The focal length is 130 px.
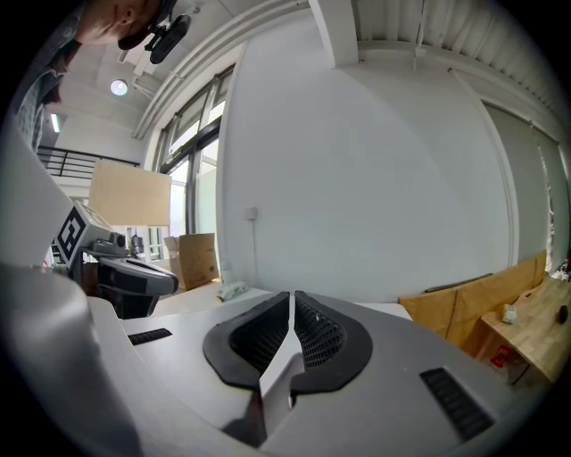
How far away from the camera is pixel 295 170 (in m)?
0.785

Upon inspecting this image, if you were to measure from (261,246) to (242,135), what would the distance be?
92.8 centimetres

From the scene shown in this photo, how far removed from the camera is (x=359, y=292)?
25.28 inches

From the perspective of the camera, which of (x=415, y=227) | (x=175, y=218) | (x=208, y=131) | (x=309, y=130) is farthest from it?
(x=175, y=218)

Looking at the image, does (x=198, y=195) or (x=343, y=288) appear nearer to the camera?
(x=343, y=288)

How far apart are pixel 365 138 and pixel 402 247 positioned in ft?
2.062

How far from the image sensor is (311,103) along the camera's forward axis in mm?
727

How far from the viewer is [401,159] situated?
55.8 cm

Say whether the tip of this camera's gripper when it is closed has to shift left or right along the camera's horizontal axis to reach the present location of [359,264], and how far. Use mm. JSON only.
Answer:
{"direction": "right", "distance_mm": 367}

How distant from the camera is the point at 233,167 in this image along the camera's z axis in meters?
0.990

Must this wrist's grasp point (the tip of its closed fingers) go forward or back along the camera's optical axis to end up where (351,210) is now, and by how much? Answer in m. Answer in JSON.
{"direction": "forward", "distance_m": 0.561}

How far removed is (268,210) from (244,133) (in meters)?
0.714

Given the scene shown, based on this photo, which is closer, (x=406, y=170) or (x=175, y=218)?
(x=406, y=170)

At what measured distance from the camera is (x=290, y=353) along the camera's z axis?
1.004 feet

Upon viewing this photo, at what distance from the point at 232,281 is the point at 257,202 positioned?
55.8 cm

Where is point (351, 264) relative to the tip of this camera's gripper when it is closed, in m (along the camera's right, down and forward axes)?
(0.332, 0.142, 0.559)

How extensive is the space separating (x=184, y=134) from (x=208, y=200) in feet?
6.962

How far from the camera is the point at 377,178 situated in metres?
0.613

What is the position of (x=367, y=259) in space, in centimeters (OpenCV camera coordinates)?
(39.8, 16.3, 63.7)

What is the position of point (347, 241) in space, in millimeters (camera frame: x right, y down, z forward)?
(300, 71, 677)

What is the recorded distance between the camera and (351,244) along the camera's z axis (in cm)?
66.8

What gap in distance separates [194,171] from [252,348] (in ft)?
7.575

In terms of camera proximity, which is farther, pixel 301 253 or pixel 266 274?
pixel 266 274

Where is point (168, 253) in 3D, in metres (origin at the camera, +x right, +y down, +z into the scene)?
(-1.035, 0.212, 0.896)

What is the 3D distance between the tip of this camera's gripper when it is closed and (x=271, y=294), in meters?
0.698

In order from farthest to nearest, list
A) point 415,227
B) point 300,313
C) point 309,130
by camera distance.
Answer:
point 309,130 → point 415,227 → point 300,313

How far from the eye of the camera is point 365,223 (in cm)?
64.3
